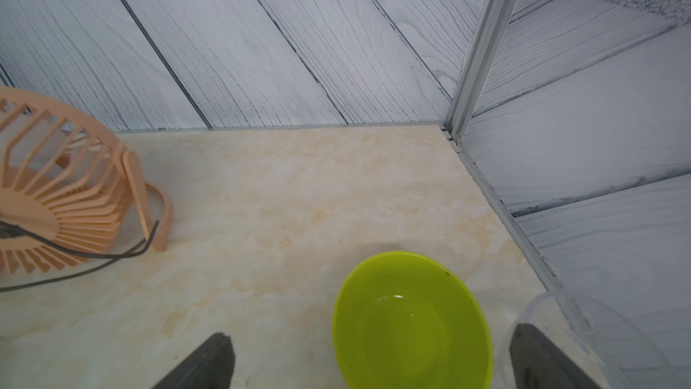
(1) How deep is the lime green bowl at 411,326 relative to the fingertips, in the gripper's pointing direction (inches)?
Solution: 3.5 in
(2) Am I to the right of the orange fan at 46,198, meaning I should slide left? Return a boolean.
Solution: True
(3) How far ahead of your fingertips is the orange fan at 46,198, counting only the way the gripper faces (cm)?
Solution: 9.3 cm
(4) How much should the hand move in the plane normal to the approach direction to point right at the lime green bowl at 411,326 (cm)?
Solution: 4.1 cm to the right; 11.0 cm down
